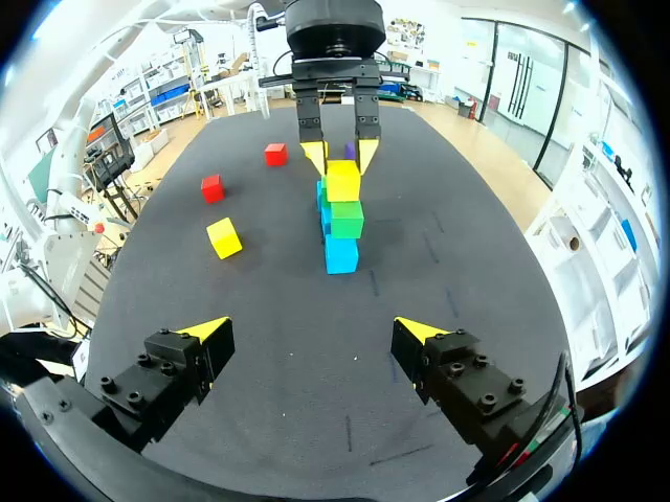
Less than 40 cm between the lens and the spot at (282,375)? Yes.
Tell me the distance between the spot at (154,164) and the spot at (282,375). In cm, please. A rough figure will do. I'd say 295 cm.
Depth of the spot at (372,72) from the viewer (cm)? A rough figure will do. Roughly 14 cm.
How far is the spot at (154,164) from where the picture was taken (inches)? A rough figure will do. About 80 in.
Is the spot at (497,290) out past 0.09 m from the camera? Yes.
